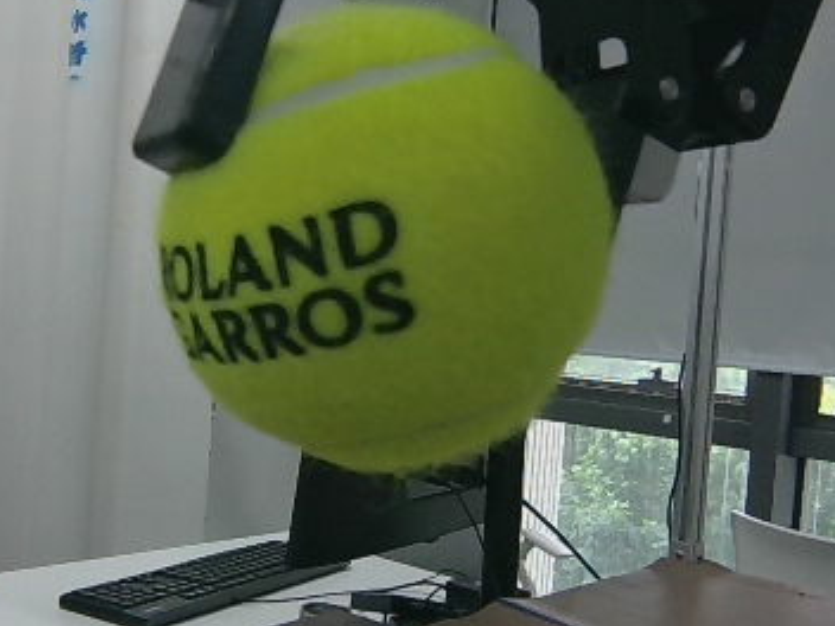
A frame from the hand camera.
| the tennis ball @ column 385, row 269 width (cm) | 5.4 |
| the tennis ball @ column 385, row 269 depth estimate (cm) | 13.7 |
